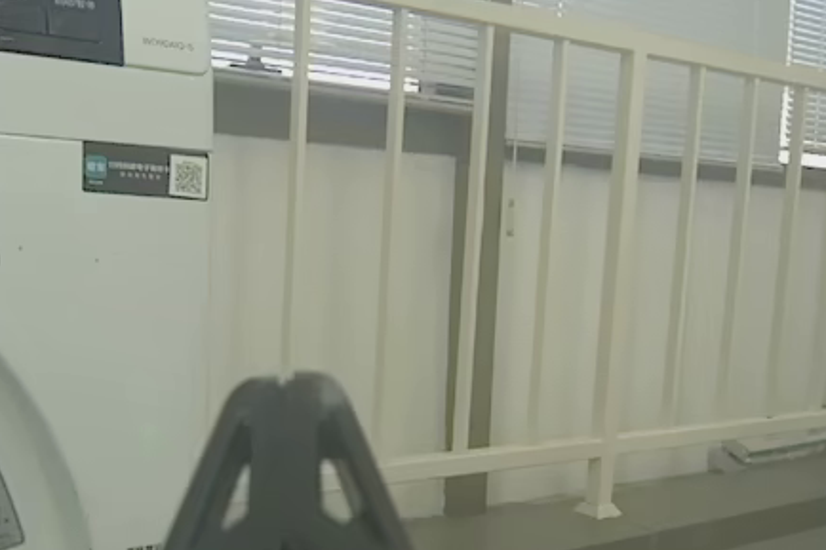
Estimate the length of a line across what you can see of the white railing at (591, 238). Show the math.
Real size ~ 79.4 cm
Endpoints: (547, 465), (633, 28)
Size in the image = sqrt((633 - 547)**2 + (465 - 28)**2) = 445 px
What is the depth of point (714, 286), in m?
1.899
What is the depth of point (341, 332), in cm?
154.5
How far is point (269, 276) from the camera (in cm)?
148.6
